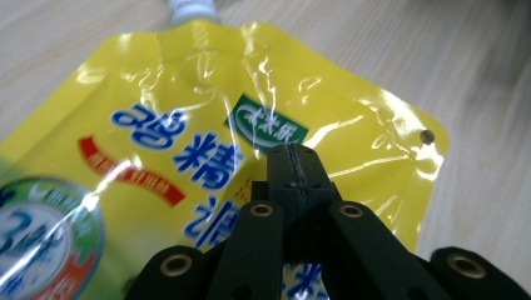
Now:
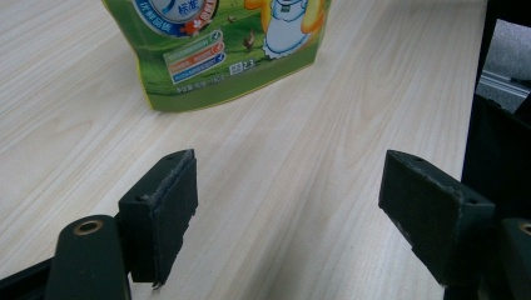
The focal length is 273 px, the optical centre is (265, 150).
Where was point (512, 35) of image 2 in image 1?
out of view
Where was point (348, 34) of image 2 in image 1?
[438, 46]
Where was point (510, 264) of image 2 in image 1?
on the gripper
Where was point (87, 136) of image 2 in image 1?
out of view
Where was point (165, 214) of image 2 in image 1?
on the gripper
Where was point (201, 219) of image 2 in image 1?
out of view
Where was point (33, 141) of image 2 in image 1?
out of view
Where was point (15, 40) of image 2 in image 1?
out of view
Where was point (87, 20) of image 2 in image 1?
out of view
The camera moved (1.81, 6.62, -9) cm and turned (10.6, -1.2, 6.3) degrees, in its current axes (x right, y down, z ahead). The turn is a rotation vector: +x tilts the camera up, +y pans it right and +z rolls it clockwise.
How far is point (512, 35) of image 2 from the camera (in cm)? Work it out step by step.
Match in image 1: out of view, so can't triangulate
Depth ≈ 122.5 cm
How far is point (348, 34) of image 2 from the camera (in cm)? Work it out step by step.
Match in image 1: (438, 46)
Lens distortion: small
Without the rotation = (438, 46) rotated by (-10.6, 1.2, -6.3) degrees = (427, 82)
Shift in x = 427 - 348 = 79 px
Pixels from centre = 427 - 265 = 162 px
Depth = (focal length · move right - pixels from centre · move ahead) / shift = (273 · 1.81 - 162 · (-9)) / 79 = (494.13 - (-1458)) / 79 = 1952.13 / 79 = 24.7 cm
